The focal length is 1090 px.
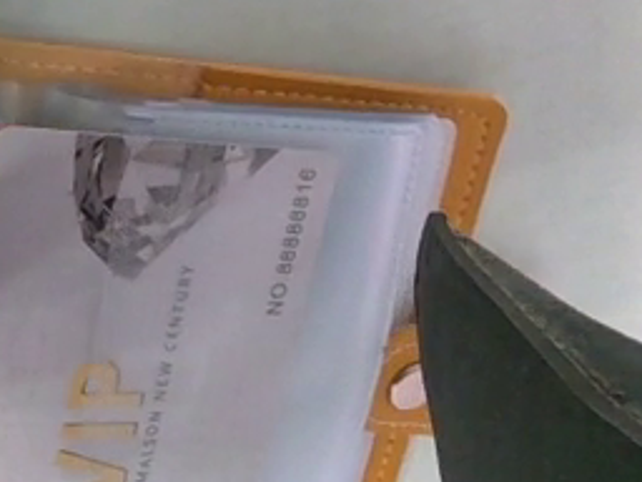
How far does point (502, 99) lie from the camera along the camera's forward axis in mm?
198

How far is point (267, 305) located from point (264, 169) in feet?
0.077

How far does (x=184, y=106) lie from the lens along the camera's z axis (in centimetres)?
16.1

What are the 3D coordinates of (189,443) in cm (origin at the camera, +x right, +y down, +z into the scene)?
(-2.2, 3.3, 18.1)

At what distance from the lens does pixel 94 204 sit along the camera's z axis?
0.156 meters

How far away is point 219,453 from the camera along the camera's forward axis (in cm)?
18.5

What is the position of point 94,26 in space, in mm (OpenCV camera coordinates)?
(-34, -32, 155)

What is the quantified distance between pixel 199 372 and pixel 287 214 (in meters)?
0.029

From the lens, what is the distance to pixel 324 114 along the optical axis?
0.174 m

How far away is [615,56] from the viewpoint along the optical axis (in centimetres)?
20.7

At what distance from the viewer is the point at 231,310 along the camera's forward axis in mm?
174

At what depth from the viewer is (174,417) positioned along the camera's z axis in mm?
177

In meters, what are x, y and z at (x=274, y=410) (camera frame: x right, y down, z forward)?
(-0.009, 0.028, 0.188)

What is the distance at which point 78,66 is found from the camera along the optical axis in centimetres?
15.5

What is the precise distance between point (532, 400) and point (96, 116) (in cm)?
8.0
